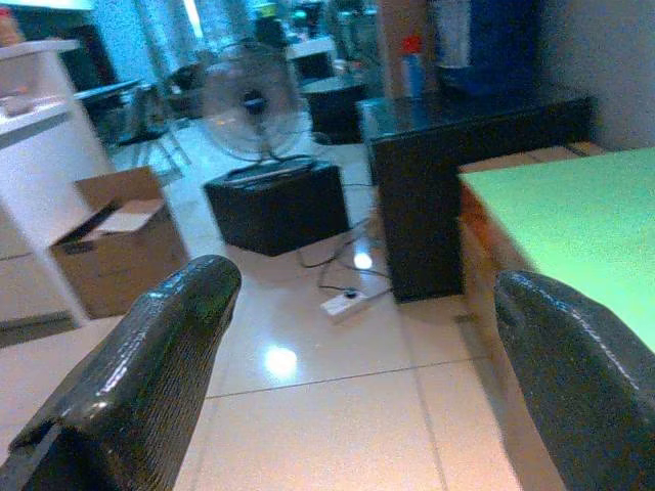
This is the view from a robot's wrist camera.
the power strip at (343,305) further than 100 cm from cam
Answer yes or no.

yes

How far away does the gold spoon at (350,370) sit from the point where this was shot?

I can't answer that: there isn't a gold spoon in the photo.

